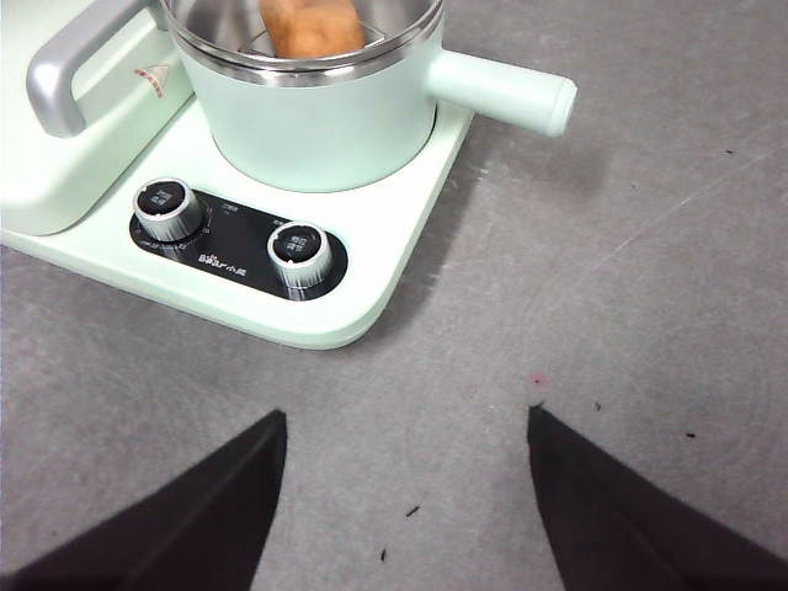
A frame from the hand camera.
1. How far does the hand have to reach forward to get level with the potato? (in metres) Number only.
0.235
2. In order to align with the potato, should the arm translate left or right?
left
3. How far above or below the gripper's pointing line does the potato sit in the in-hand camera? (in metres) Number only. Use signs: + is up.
0.099
